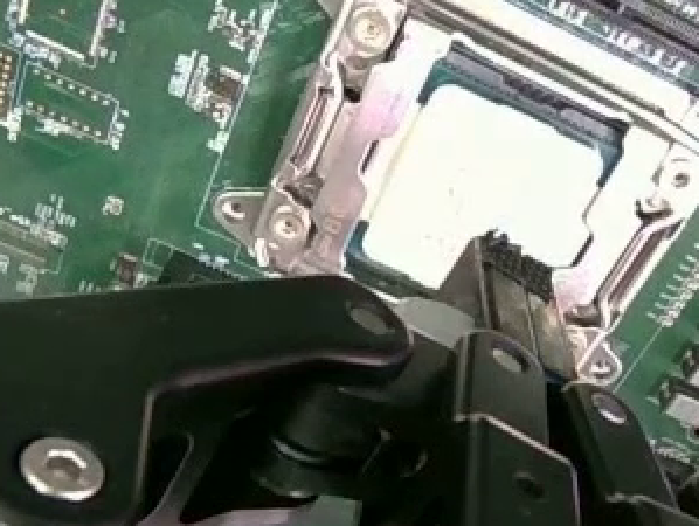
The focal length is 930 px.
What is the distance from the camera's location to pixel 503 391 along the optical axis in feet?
0.37

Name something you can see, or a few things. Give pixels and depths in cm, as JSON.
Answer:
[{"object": "cover", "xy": [349, 85], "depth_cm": 19.3}, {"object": "chip", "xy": [478, 176], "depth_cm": 19.2}]

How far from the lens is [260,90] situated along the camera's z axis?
0.20m

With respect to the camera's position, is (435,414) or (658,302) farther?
(658,302)

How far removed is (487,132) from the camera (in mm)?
187

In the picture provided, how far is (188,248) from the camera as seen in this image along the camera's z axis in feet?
0.72

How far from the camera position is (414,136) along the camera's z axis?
19.0 cm

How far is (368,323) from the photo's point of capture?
115 millimetres

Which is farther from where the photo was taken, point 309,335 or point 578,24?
point 578,24

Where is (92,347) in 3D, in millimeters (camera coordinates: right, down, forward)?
(-24, 8, 89)

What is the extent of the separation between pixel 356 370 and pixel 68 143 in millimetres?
125

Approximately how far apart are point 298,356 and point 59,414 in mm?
31

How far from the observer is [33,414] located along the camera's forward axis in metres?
0.08

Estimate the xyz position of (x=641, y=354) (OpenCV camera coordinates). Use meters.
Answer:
(0.070, 0.022, 0.215)

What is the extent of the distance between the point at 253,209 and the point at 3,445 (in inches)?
5.50

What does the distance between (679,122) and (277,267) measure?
0.09 metres

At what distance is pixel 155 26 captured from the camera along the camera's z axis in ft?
0.64

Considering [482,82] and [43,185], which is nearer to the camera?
[482,82]
